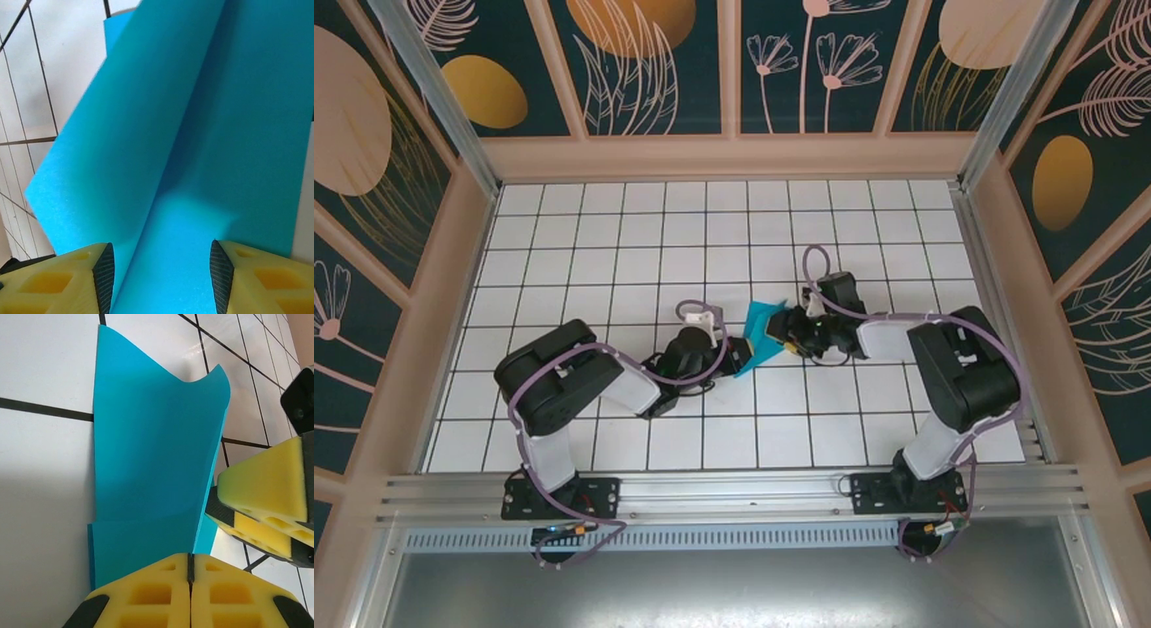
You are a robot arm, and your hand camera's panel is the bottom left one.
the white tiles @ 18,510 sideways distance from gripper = 5.8 centimetres left
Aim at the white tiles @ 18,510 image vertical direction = up
